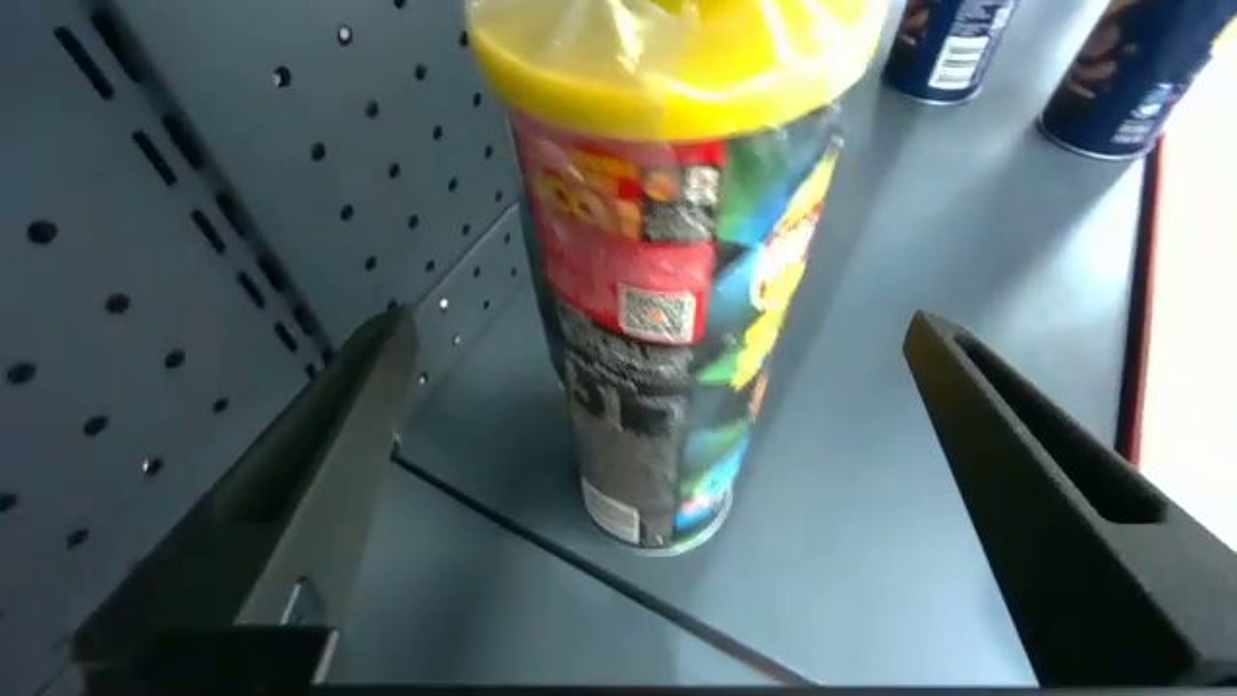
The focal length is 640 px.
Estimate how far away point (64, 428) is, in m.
0.173
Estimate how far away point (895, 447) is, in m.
0.284
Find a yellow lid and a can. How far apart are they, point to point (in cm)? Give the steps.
Yellow lid: at (654, 70), depth: about 9.4 cm
Can: at (1145, 57), depth: about 35.3 cm
Difference across the image: about 31.2 cm
Depth difference = 35.3 - 9.4 = 25.9 cm
Total distance = sqrt(difference across the image^2 + depth difference^2) = sqrt(31.2^2 + 25.9^2) = 40.5 cm
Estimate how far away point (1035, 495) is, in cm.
8.8
